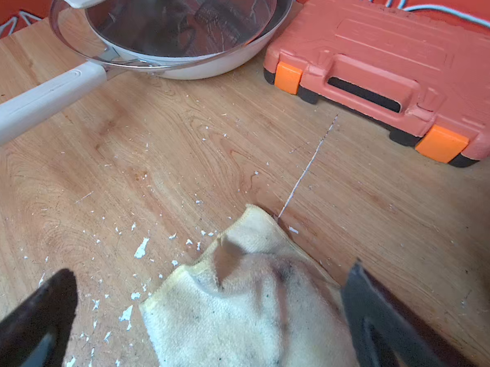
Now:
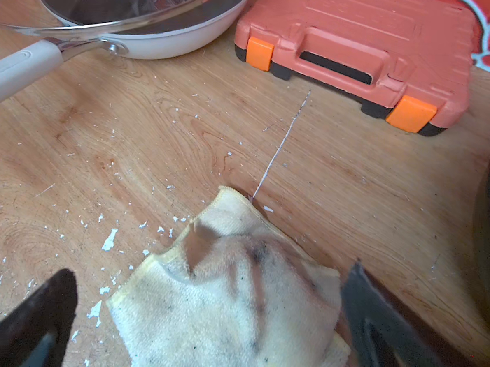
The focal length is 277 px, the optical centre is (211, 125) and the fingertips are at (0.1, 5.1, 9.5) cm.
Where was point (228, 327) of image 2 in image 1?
[253, 342]
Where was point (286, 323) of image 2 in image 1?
[309, 344]
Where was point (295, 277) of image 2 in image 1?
[319, 299]
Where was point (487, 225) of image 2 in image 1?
out of view
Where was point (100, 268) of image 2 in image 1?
[132, 274]
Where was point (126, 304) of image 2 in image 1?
[157, 310]
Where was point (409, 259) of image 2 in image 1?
[438, 292]
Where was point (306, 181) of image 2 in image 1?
[332, 205]
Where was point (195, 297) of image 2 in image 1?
[221, 310]
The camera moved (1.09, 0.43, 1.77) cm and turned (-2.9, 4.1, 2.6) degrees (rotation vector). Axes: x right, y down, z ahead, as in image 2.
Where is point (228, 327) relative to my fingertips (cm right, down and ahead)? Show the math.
Match in image 1: (253, 342)
Lens distortion: small, but non-square pixels can throw off triangulation
Depth ~ 21.5 cm
Right of the camera ~ 1.3 cm
Down from the camera ~ 14.7 cm
From the fingertips = (right, down, depth) - fingertips = (1.3, 14.7, 21.5) - (0.1, 5.1, 9.5) = (1.2, 9.6, 12.0) cm
Between the fingers? no
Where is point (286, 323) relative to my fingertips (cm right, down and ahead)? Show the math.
Match in image 1: (309, 344)
Lens distortion: small
Without the rotation = (309, 344) rotated by (2.9, -4.1, -2.6) degrees = (293, 314)
Disparity in y = 314 - 323 = -9 px, too small to triangulate
Depth ~ 21.5 cm
Right of the camera ~ 5.8 cm
Down from the camera ~ 14.4 cm
From the fingertips = (right, down, depth) - fingertips = (5.8, 14.4, 21.5) - (0.1, 5.1, 9.5) = (5.7, 9.3, 12.0) cm
Between the fingers? no
